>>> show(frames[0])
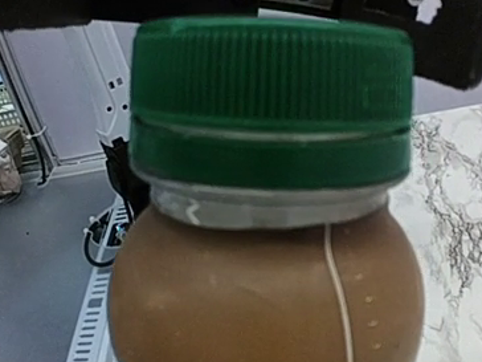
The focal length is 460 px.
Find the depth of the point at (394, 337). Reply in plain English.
Depth: 5.5cm.
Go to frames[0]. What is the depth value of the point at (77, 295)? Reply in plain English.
About 53.6cm.
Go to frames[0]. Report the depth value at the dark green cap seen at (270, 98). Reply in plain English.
Roughly 4.7cm from the viewpoint.
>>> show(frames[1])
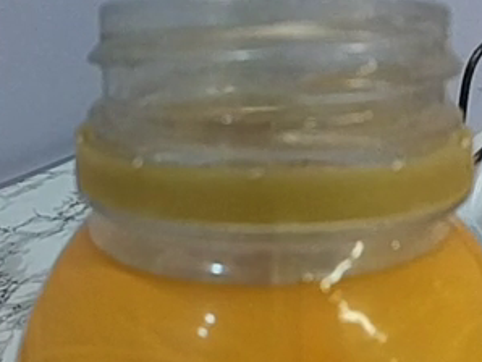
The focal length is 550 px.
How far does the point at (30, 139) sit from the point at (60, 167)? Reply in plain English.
My estimate is 5.7cm.
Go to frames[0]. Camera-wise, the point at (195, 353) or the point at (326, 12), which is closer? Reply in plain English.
The point at (195, 353) is in front.
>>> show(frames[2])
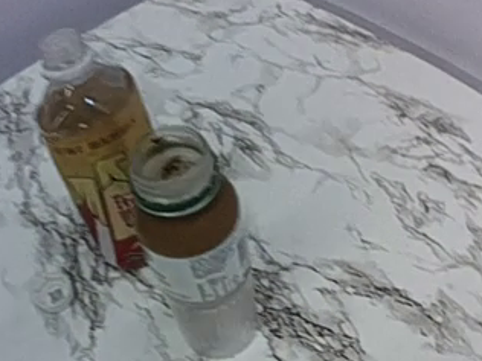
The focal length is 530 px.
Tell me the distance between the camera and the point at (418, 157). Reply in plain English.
I'd say 43.1cm.
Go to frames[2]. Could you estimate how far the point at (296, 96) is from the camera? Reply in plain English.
49.6cm or so.
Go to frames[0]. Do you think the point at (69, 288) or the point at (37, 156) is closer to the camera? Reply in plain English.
The point at (69, 288) is the nearer one.
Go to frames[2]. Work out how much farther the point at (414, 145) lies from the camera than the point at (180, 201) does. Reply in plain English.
22.0cm.
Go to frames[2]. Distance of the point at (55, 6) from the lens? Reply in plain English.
63.7cm from the camera.
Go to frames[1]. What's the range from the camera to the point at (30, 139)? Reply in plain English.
The depth is 70.6cm.
